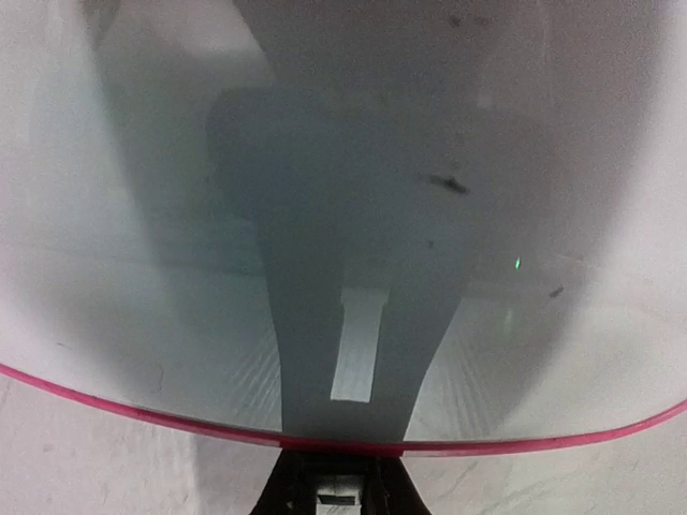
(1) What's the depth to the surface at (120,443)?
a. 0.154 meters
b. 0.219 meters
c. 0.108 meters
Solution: c
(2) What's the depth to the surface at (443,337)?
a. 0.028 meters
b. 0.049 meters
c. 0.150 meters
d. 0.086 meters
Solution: d
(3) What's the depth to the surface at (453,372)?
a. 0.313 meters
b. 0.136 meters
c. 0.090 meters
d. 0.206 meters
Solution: c
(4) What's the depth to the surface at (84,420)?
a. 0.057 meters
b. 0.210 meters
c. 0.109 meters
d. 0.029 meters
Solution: c
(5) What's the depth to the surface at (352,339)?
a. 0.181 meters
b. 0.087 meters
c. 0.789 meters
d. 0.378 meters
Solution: b
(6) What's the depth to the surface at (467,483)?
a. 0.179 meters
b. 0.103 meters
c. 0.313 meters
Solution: b
